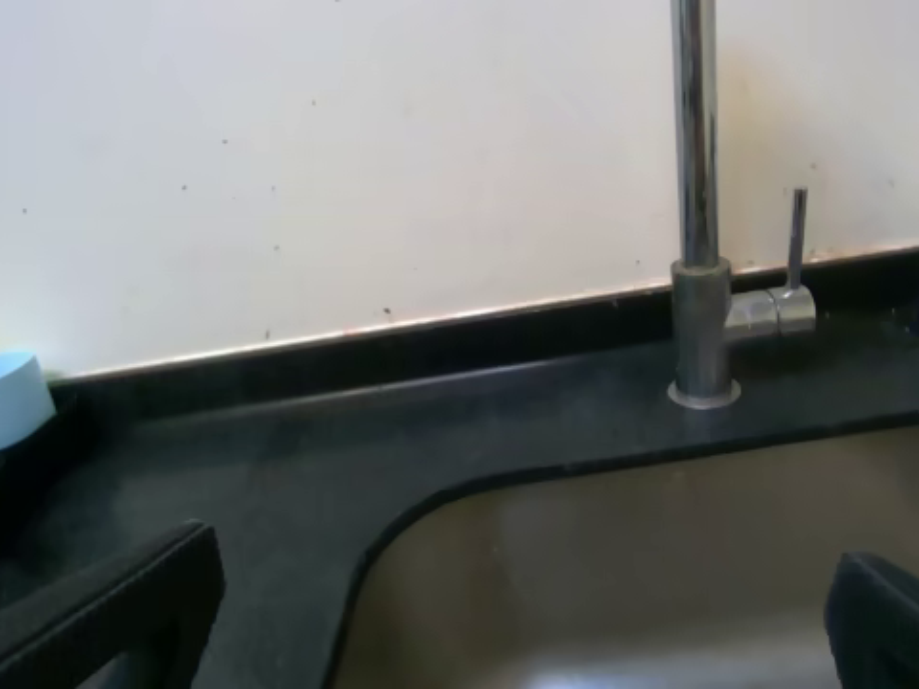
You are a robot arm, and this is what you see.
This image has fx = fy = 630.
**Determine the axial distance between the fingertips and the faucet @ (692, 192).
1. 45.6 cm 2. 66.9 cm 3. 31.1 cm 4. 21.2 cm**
3

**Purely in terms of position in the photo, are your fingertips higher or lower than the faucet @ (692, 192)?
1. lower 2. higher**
1

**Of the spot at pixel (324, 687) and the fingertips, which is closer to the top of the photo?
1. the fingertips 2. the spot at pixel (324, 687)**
1

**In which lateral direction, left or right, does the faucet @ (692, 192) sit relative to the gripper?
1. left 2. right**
2

